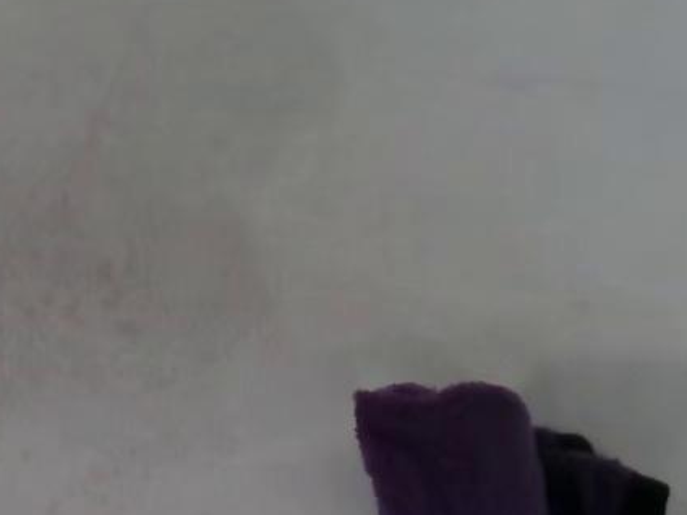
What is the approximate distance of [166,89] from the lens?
0.27 meters

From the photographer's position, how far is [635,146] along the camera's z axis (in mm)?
296

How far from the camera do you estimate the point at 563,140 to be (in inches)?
11.51

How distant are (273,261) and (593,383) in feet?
0.31

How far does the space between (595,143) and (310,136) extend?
85mm

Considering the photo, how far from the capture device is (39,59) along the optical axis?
0.880ft

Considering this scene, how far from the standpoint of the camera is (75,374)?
24.9 cm

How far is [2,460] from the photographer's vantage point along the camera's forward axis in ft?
0.79

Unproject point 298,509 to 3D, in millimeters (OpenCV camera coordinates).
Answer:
(-11, 64, 250)

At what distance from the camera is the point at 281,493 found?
0.25 meters

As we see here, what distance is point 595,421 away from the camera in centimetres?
27.2

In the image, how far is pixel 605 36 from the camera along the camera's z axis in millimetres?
303

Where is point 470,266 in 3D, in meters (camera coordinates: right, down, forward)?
(0.036, 0.002, 0.277)

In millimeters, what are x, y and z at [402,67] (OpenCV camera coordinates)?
(17, -56, 289)

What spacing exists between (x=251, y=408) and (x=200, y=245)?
0.05m

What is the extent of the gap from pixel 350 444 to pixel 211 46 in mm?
118

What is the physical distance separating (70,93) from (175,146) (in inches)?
1.27

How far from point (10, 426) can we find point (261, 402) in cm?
6.3
